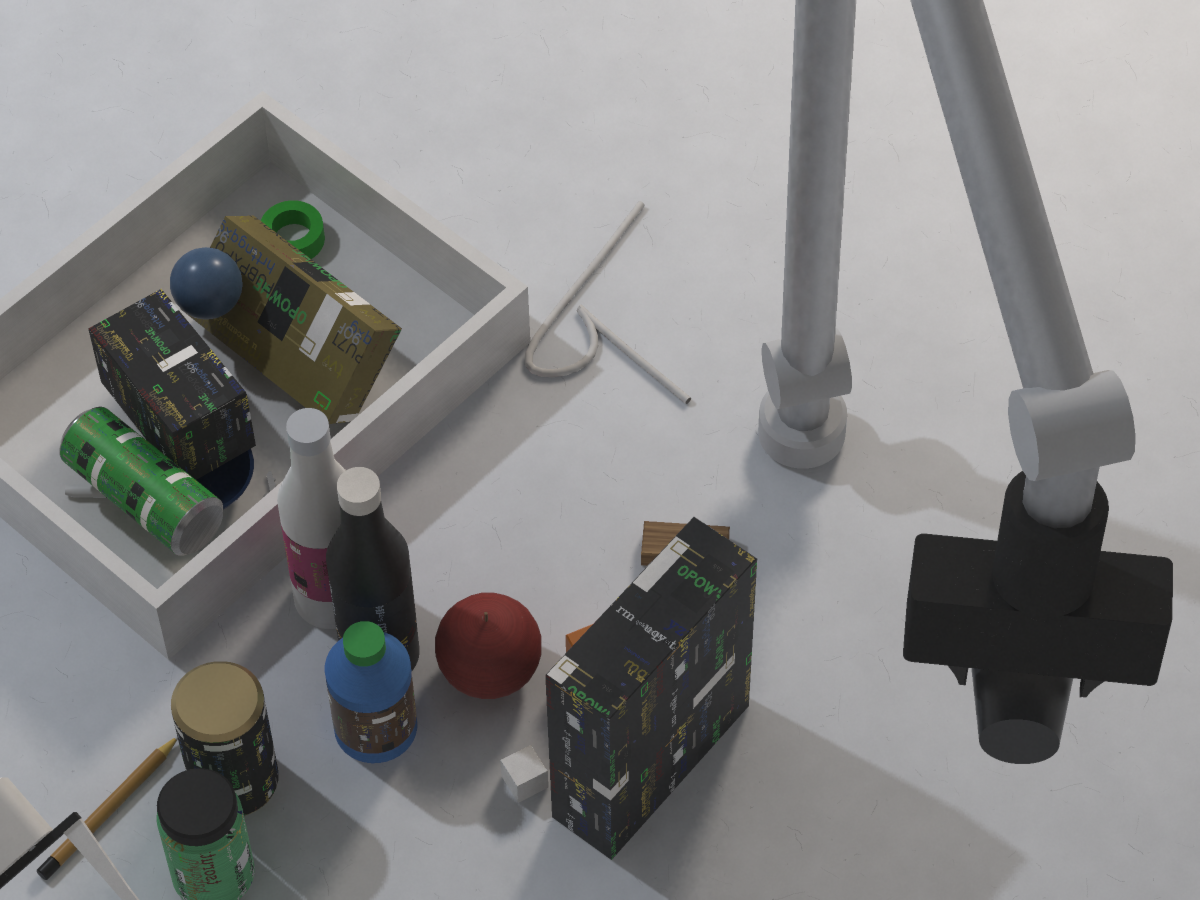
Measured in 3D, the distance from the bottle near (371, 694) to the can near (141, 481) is 0.27 m.
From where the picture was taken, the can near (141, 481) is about 2.45 m away.
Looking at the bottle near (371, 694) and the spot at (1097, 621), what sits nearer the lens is the spot at (1097, 621).
